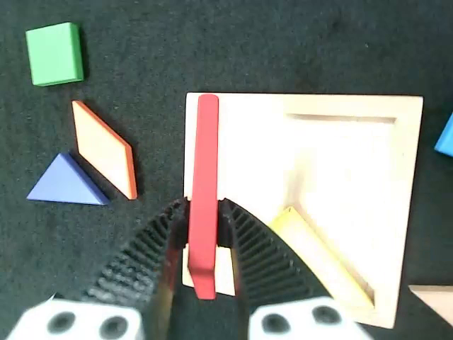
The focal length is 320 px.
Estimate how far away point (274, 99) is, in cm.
17.9
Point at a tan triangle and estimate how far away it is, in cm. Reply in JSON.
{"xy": [437, 297], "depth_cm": 16.3}
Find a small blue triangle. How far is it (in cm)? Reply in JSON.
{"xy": [65, 183], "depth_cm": 22.6}
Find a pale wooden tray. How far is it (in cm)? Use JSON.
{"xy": [329, 156], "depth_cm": 17.3}
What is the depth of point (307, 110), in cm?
17.3
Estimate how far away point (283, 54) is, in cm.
17.8
